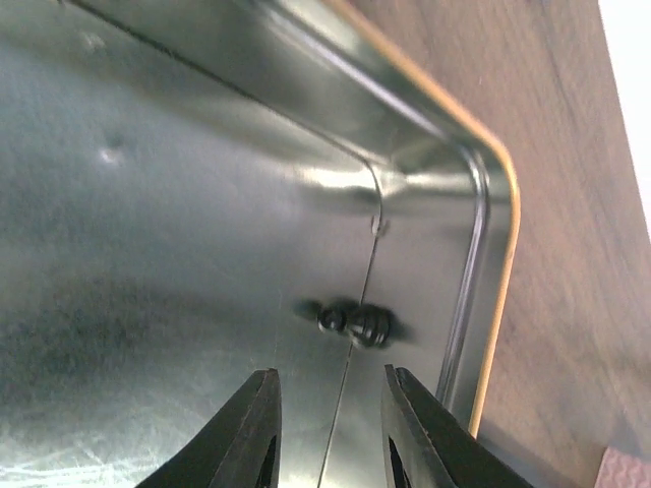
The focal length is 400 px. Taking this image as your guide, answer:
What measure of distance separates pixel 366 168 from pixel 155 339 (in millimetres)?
91

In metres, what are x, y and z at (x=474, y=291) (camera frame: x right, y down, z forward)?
(0.042, 0.013, 0.116)

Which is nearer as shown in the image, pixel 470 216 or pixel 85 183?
pixel 85 183

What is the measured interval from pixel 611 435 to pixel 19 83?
0.521m

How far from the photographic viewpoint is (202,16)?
3.18 inches

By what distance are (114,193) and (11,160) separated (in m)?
0.020

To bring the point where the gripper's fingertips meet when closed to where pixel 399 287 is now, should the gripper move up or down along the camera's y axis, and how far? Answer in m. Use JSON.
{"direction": "up", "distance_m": 0.021}

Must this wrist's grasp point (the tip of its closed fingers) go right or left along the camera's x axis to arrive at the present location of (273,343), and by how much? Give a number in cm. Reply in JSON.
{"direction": "left", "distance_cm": 1.9}

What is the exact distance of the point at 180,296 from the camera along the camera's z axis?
0.353 ft

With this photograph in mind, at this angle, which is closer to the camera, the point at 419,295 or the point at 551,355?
the point at 419,295

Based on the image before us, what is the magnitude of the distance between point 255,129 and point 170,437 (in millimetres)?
90

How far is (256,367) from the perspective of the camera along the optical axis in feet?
0.410

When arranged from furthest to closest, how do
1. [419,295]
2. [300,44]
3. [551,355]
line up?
1. [551,355]
2. [419,295]
3. [300,44]

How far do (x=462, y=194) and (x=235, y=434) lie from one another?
3.60 inches

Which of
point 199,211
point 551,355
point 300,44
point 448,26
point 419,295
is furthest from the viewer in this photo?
point 551,355

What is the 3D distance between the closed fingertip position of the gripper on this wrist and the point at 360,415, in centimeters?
5.1

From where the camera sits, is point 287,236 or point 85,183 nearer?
point 85,183

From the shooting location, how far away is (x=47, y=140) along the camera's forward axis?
0.280 feet

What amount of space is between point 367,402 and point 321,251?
0.054 m

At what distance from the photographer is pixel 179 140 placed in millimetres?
103

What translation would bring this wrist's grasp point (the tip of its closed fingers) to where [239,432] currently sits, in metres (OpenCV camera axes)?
(-0.015, -0.005, -0.031)

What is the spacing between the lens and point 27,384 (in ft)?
0.286

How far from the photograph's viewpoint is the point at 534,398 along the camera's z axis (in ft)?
0.880

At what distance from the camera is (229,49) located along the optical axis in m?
0.089

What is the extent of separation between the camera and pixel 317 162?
0.134m

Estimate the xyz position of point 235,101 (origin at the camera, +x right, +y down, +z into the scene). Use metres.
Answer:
(-0.026, -0.041, 0.111)

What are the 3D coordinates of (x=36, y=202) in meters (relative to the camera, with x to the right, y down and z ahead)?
(-0.064, -0.010, 0.085)
